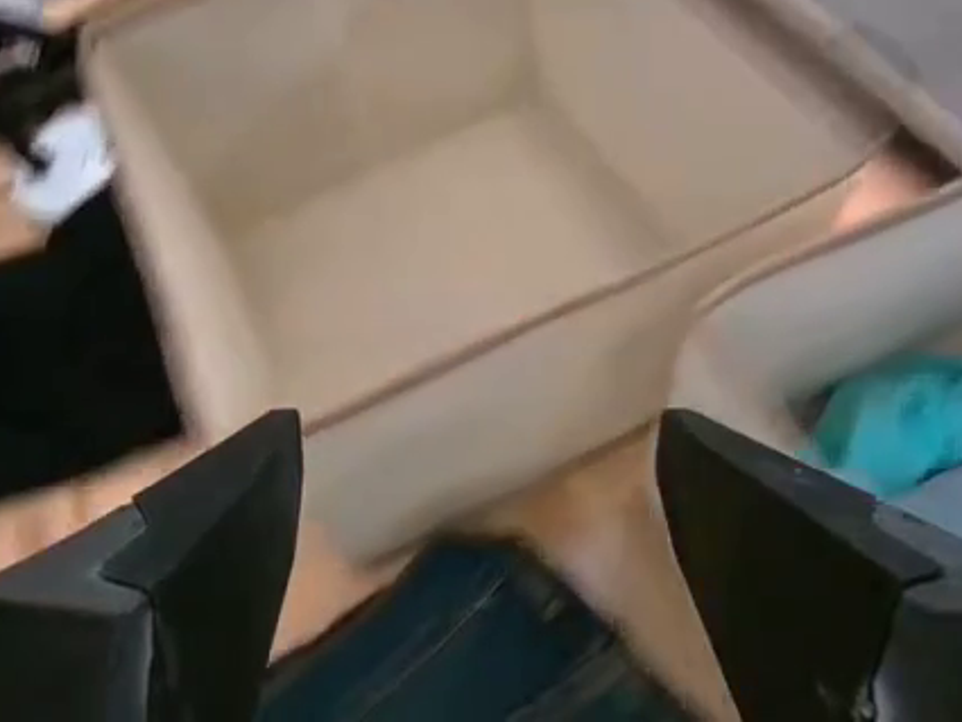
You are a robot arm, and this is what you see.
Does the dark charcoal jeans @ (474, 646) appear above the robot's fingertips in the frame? No.
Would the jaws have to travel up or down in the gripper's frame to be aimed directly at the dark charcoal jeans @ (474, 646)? Down.
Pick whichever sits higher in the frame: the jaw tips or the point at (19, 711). The jaw tips.
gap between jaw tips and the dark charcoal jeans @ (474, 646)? About 0.291 m.
